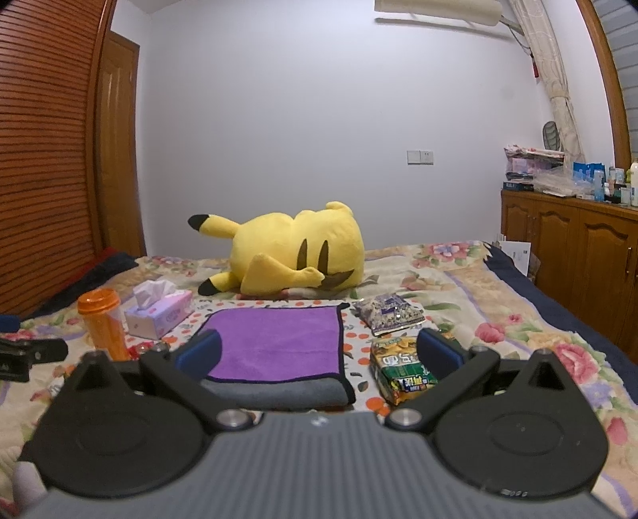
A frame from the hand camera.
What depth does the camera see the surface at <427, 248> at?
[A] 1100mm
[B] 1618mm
[A]
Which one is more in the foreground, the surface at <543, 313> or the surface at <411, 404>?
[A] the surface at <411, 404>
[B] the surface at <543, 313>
[A]
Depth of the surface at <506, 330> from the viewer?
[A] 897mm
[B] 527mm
[B]
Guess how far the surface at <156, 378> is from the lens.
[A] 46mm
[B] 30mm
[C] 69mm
[C]
